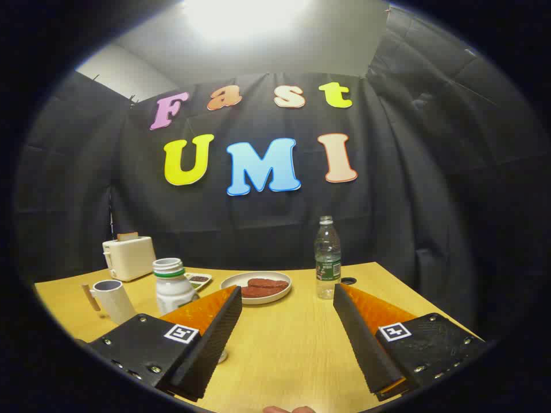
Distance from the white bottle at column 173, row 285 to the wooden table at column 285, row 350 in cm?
20
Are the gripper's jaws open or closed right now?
The gripper is open, with a wide gap between its two jaws.
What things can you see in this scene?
There's a wooden table with a toaster, a mug, a white bottle, a plate of reddish-brown food and a clear bottle, with colourful letters on a black curtain behind.
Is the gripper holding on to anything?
No, nothing
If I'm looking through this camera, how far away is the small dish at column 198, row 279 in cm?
54
